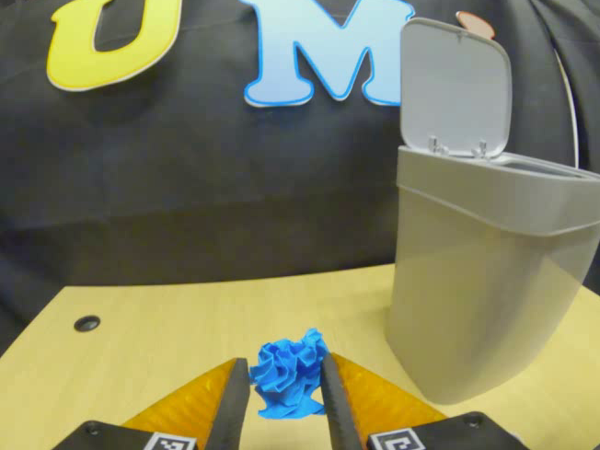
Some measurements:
Would the spot at pixel (190, 106) be more than 97cm from the camera in this shot? Answer: nope
I'd like the distance from the camera to the grey garbage bin located at (487, 280). Round it. Answer: about 22cm
Depth comparison between the blue crumpled paper located at (289, 373) and the wooden desk located at (168, 334): which is farther? Answer: the wooden desk
